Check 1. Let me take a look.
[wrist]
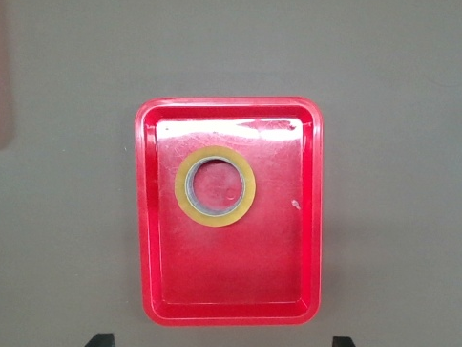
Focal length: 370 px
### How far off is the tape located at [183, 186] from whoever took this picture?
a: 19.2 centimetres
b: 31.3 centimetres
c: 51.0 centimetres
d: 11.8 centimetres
c

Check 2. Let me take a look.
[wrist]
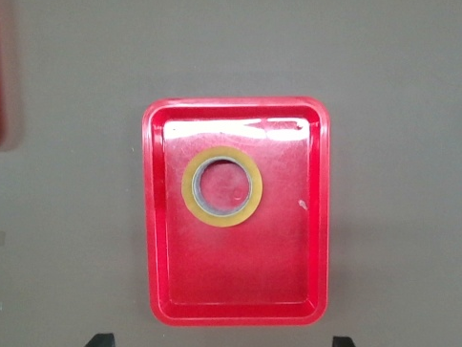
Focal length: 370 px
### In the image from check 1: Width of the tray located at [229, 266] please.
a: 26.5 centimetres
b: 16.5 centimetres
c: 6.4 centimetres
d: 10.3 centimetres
a

